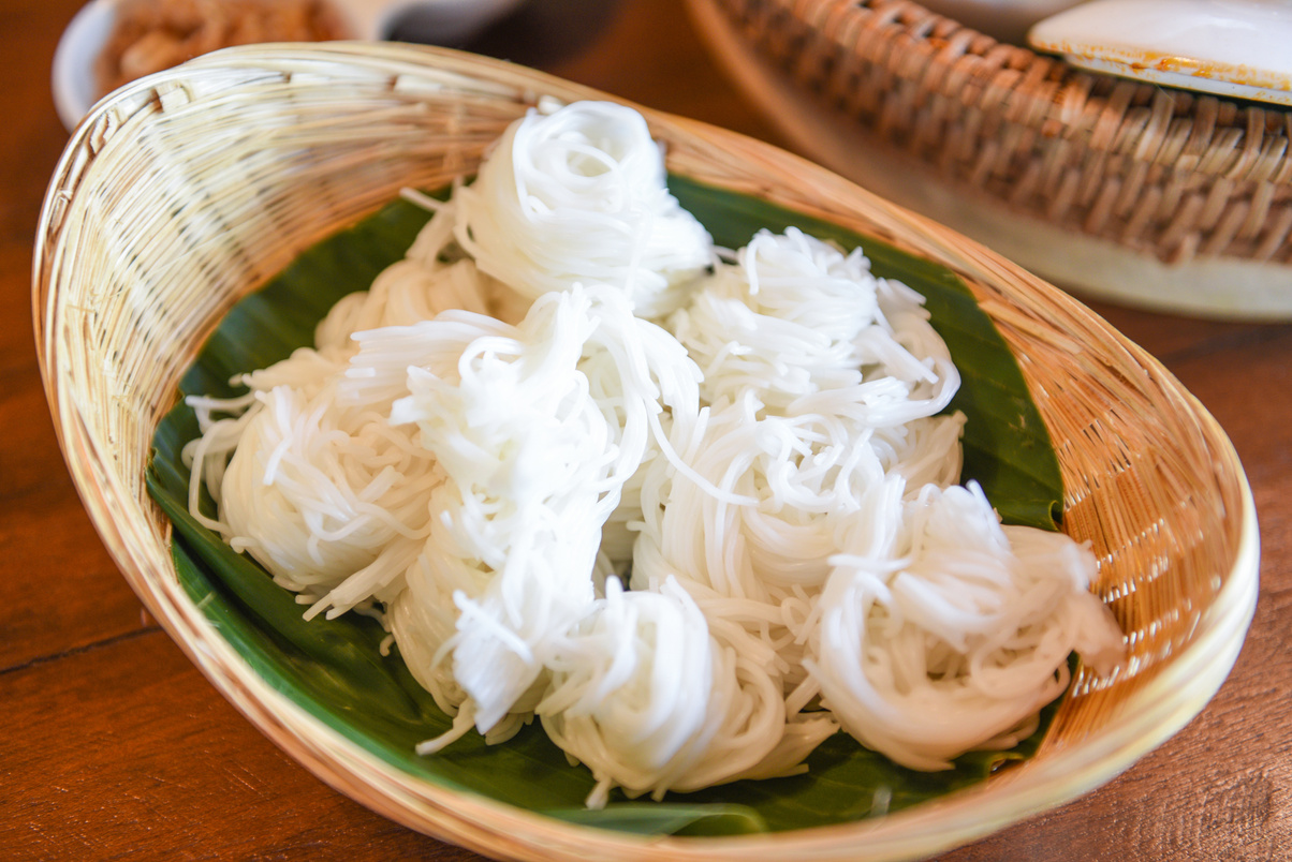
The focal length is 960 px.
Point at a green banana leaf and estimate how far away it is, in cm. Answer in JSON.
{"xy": [529, 759], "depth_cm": 18.4}
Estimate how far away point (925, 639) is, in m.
0.179
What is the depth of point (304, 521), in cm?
19.1
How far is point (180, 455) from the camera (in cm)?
20.8
